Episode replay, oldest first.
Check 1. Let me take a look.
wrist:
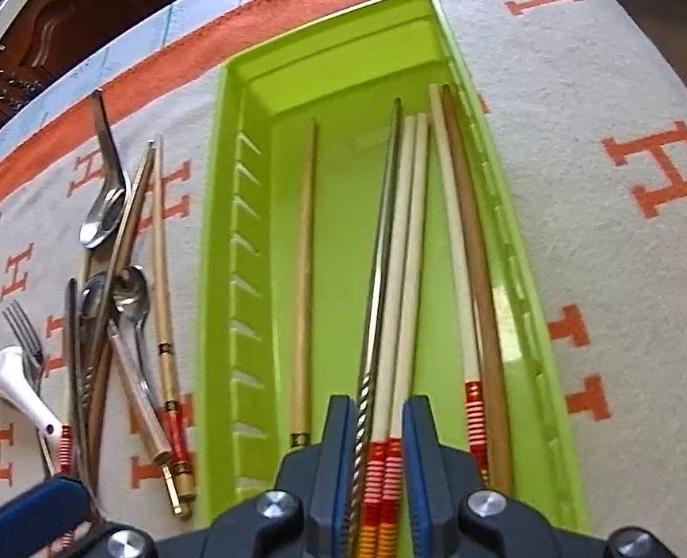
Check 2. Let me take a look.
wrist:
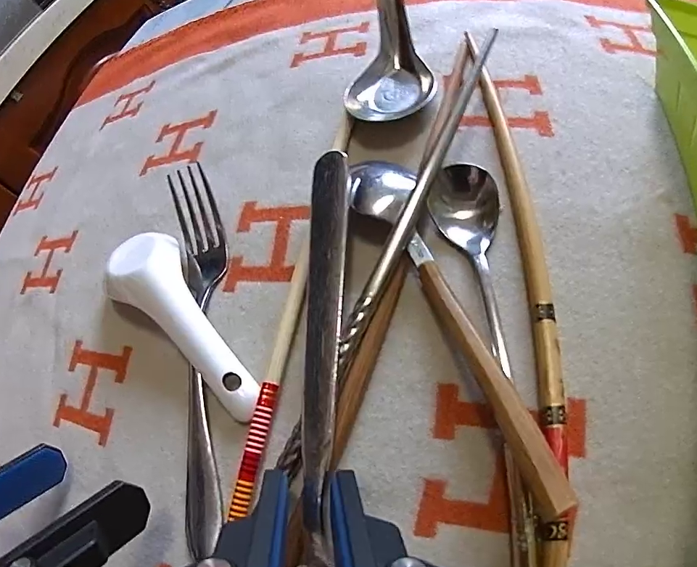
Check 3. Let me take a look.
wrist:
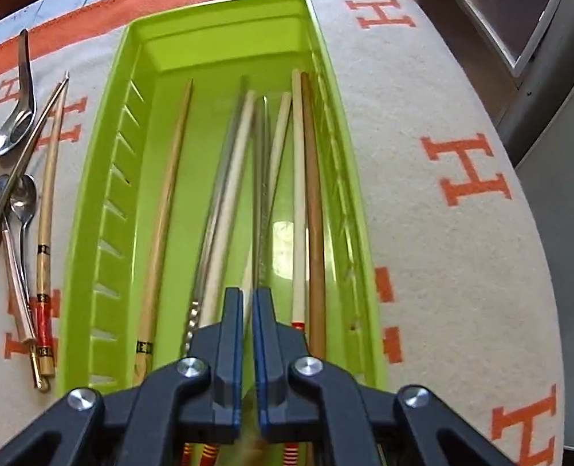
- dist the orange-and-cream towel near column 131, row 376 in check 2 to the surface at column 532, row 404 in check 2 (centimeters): 15.4
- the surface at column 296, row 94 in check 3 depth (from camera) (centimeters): 19.5
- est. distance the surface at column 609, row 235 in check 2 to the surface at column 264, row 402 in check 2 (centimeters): 13.1
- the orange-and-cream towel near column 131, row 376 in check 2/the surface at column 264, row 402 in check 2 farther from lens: orange-and-cream towel near column 131, row 376 in check 2
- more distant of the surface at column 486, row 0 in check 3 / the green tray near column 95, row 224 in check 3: surface at column 486, row 0 in check 3
